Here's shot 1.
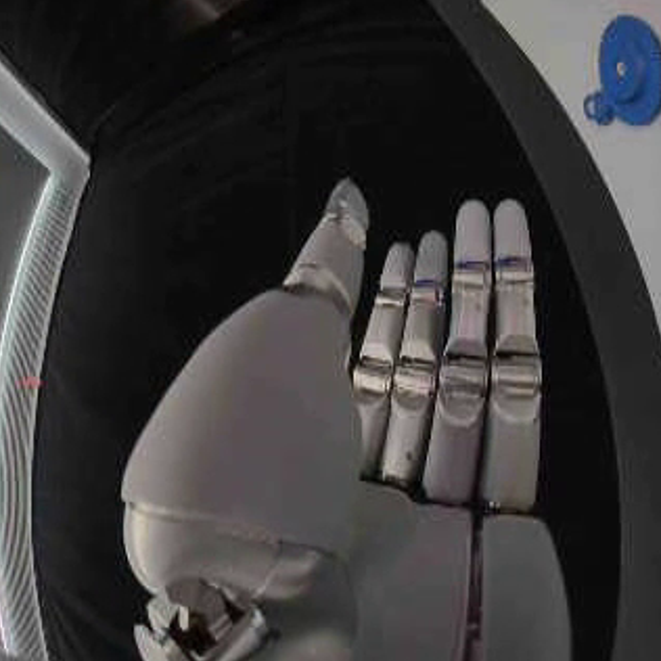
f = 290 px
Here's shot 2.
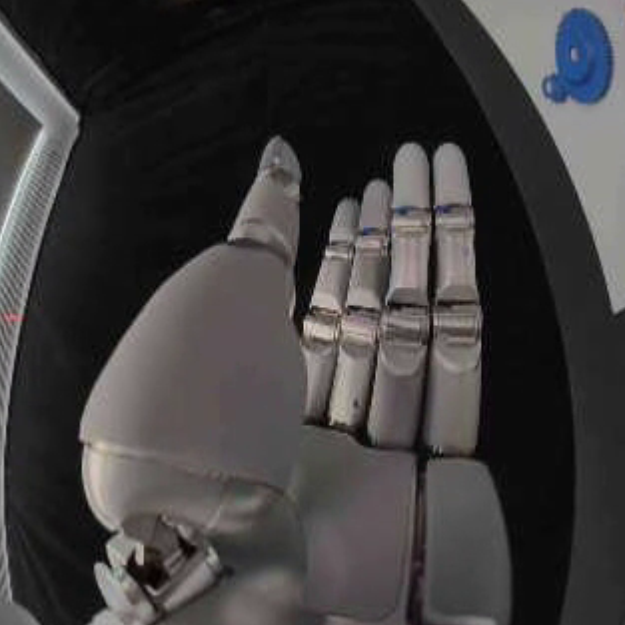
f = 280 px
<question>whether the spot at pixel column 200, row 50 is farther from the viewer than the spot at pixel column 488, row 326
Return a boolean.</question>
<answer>true</answer>
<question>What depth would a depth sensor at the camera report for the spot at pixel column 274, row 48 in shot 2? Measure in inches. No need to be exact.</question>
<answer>32 inches</answer>
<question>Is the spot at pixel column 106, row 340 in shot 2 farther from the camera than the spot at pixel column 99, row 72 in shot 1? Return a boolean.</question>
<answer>false</answer>
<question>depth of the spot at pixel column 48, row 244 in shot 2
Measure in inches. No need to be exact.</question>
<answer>36 inches</answer>
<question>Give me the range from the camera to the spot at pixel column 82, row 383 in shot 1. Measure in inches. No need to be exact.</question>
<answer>32 inches</answer>
